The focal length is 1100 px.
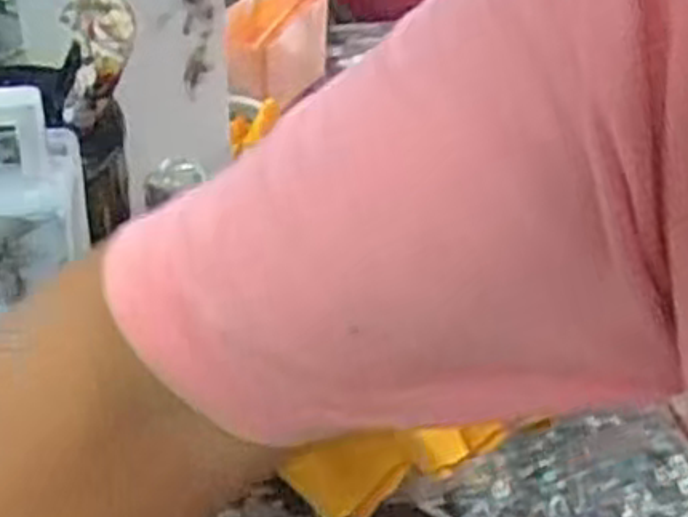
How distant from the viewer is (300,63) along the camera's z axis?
2.718 ft

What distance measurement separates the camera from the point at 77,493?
1.001 ft

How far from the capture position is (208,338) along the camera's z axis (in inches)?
11.82

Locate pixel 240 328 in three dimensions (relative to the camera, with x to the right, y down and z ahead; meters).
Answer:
(-0.028, 0.019, 0.298)

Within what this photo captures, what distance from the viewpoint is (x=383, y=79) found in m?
0.291

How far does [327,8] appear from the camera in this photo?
2.769ft

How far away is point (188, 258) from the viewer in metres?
0.302

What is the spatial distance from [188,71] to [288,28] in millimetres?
240

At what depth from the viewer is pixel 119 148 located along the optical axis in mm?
491

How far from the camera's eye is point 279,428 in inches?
12.42

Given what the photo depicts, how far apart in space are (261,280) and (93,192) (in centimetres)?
19.6

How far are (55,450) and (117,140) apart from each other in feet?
0.717

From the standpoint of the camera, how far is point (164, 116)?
1.914ft

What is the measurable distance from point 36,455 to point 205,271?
68 millimetres

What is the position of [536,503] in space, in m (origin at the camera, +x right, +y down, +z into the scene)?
(0.090, 0.114, 0.531)

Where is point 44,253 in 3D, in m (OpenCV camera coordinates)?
(-0.108, -0.002, 0.391)
